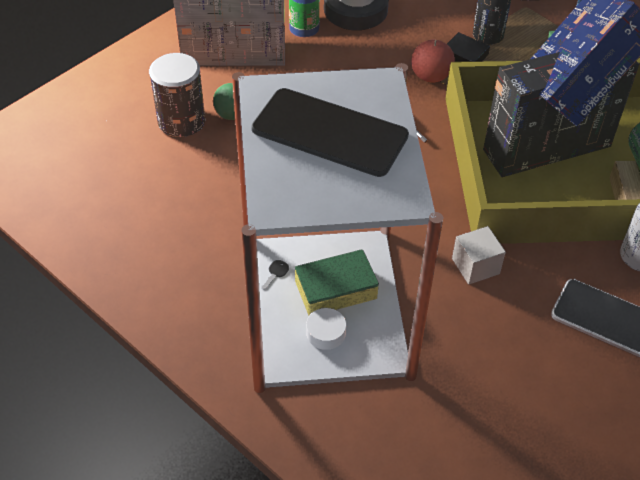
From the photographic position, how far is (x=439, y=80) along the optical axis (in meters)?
1.552

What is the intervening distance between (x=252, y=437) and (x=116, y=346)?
1.192m

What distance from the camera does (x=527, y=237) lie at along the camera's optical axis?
4.443 feet

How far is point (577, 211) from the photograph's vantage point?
4.318ft

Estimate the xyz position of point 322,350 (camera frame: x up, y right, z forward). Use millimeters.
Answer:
(-140, 3, 1234)

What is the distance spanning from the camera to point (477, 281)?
131.9 cm

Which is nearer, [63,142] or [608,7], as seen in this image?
[608,7]

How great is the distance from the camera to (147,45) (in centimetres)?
162.5

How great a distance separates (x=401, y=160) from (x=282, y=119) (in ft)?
0.456

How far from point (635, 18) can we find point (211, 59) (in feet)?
2.204

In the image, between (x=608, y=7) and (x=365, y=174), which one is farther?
(x=608, y=7)

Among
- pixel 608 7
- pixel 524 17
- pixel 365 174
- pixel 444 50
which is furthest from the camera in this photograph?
pixel 524 17

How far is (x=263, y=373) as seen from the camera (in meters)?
1.176

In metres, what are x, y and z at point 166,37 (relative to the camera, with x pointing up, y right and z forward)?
(0.342, -0.259, 1.639)

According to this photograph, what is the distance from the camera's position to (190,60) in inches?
56.48

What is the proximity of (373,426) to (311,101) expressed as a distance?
15.73 inches

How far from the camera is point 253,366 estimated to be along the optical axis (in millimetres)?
1161

